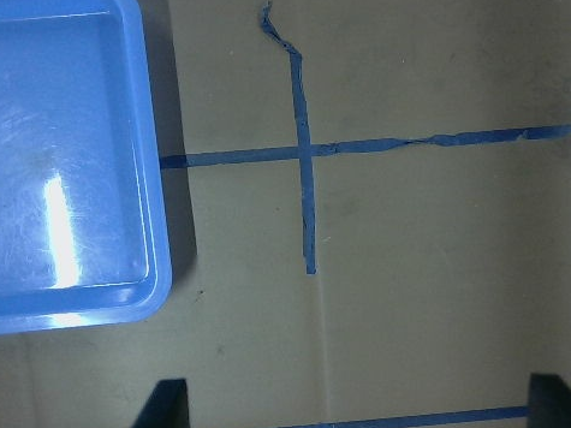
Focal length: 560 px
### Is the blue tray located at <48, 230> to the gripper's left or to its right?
I'm going with left.

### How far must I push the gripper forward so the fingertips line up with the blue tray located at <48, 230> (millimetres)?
Something like 286mm.

